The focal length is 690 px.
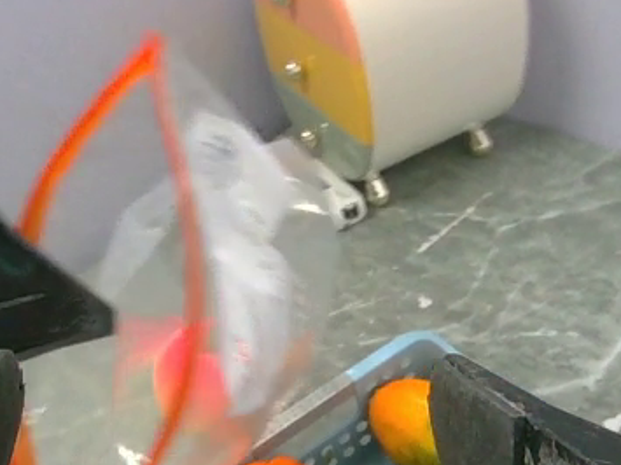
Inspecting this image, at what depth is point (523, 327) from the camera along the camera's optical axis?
55.9 centimetres

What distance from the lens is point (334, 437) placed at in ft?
1.504

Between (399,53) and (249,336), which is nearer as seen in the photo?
(249,336)

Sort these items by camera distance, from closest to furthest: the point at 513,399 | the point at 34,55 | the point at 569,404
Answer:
the point at 513,399 → the point at 569,404 → the point at 34,55

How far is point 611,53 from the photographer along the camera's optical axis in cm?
65.9

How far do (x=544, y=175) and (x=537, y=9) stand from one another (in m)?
0.157

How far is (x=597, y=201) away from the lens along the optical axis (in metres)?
0.654

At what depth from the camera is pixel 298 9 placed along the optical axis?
2.078ft

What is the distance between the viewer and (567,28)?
67.5cm

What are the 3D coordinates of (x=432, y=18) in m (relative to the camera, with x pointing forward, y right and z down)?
(0.592, 0.100, -0.176)

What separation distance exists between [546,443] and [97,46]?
67.8 cm

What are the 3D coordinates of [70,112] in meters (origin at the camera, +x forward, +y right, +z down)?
(0.693, -0.245, -0.122)

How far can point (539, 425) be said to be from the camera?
10.1 cm

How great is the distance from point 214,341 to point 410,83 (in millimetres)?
405

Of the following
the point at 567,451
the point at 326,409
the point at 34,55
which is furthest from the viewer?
the point at 34,55

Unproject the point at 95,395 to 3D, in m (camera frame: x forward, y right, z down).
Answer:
(0.586, -0.190, 0.145)

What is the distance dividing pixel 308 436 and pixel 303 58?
37.3 cm

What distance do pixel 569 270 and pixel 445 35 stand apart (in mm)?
223

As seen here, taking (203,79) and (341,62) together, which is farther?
(203,79)

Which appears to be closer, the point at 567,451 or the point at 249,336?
the point at 567,451

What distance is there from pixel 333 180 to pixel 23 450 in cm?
49.4

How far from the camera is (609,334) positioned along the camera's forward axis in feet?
1.768

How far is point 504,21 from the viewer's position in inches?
24.59
